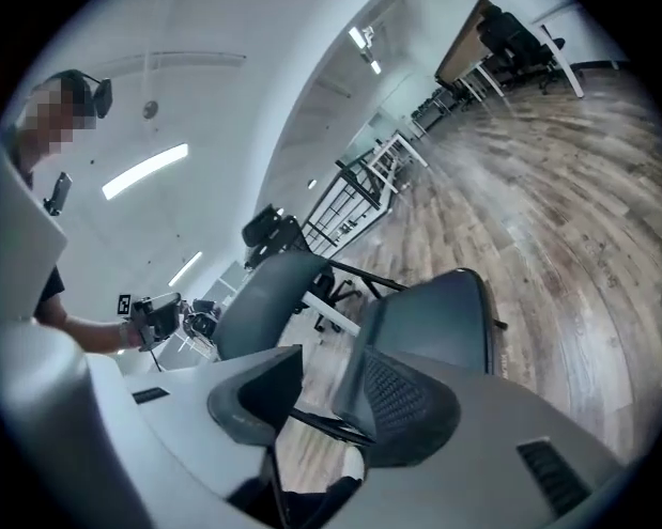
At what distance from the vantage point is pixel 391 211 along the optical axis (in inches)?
91.18

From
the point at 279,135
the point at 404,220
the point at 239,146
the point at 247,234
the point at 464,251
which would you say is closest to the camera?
the point at 464,251

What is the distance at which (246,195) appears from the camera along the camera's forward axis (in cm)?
335.9

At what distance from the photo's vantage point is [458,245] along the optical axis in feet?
2.84

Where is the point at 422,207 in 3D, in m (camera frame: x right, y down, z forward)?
(0.991, -0.615, 1.551)

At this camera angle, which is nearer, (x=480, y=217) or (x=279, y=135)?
(x=480, y=217)

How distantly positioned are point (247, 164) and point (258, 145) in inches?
20.75

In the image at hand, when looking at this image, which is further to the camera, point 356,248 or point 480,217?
point 356,248

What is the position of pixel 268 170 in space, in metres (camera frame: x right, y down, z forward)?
(-1.199, -1.817, 2.756)

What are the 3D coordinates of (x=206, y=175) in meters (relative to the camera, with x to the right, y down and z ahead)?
(-2.863, -2.051, 2.921)

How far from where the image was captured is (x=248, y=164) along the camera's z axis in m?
2.75

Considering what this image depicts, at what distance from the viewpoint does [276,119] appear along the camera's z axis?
1.96m

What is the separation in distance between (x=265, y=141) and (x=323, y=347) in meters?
3.23

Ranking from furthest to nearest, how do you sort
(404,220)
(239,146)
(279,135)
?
1. (239,146)
2. (279,135)
3. (404,220)

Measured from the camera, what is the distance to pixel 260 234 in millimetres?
1025

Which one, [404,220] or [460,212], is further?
[404,220]

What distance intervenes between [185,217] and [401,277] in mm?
4956

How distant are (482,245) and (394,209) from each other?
5.727ft

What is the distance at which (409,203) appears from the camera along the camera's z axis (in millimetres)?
1944

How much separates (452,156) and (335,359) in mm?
2795

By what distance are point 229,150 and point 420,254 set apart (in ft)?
12.99

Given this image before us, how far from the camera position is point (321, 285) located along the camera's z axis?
1.35m

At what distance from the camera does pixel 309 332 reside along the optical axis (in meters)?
1.94
